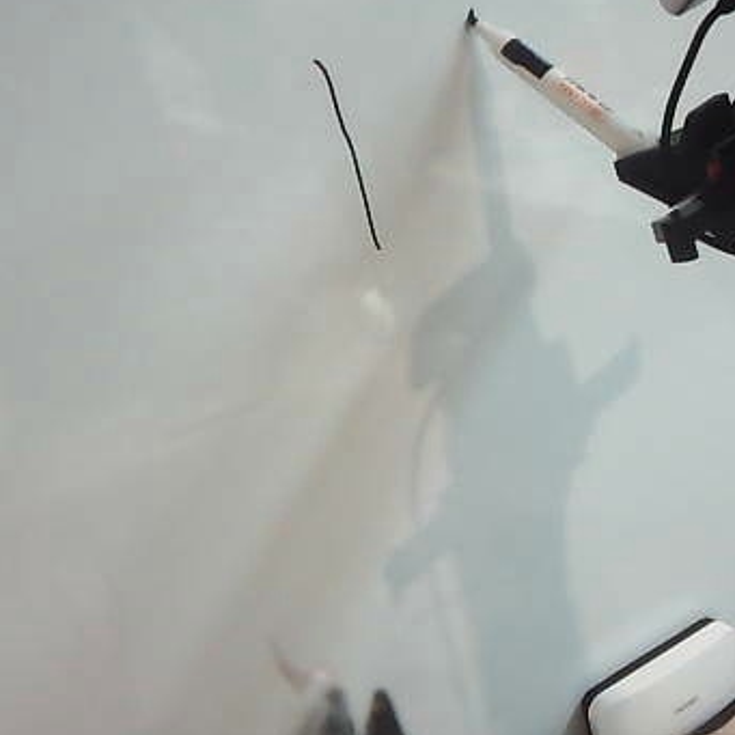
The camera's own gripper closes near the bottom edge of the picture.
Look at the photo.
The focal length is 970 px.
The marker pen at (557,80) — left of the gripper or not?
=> No.
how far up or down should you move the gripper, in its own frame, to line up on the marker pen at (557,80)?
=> Down 4.7 cm.
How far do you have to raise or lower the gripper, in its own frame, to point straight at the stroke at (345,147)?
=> Down 8.2 cm.
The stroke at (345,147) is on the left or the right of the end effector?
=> left
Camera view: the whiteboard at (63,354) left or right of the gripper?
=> left
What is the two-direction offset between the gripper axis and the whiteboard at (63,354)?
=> Left 17.6 cm / down 15.5 cm.
